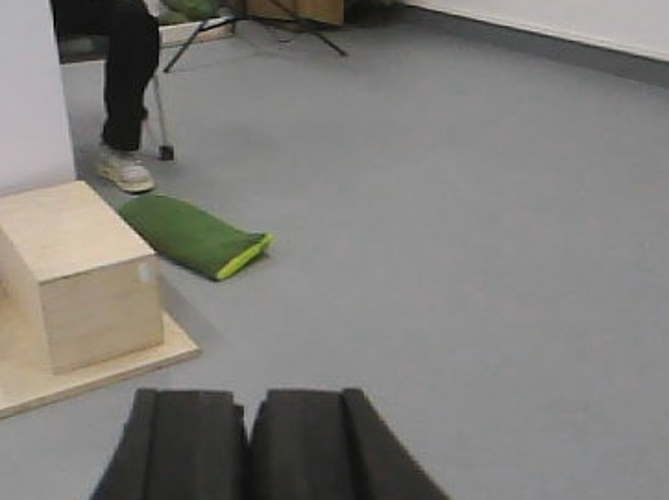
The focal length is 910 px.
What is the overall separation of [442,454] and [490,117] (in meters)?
1.843

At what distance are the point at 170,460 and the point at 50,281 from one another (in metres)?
1.681

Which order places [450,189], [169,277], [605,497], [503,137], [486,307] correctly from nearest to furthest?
[605,497], [486,307], [169,277], [450,189], [503,137]

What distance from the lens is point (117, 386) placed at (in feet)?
5.825

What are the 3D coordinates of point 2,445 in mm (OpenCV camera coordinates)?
(-592, 351, 1605)

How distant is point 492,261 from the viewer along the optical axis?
2226mm

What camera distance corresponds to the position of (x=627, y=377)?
178.3 centimetres

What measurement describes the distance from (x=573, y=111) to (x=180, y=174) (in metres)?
1.377

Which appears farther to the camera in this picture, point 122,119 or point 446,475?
point 122,119

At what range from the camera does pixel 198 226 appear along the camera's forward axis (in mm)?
2315

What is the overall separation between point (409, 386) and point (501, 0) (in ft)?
8.698

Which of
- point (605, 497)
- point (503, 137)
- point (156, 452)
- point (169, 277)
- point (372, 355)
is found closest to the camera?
point (156, 452)

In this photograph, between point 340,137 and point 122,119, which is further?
point 340,137

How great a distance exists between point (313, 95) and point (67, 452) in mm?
2230

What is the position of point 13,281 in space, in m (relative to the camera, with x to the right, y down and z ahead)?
(-0.700, 0.070, 1.951)

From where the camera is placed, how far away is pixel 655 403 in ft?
5.611

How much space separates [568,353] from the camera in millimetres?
1858

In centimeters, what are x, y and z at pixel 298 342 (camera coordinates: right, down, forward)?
(-7.5, 19.3, 191.3)

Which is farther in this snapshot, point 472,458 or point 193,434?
point 472,458

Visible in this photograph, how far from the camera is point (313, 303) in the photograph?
2.065 metres

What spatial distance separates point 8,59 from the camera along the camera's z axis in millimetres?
2022

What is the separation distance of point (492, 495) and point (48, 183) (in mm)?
1281

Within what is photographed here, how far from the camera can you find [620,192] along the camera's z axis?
2569 mm
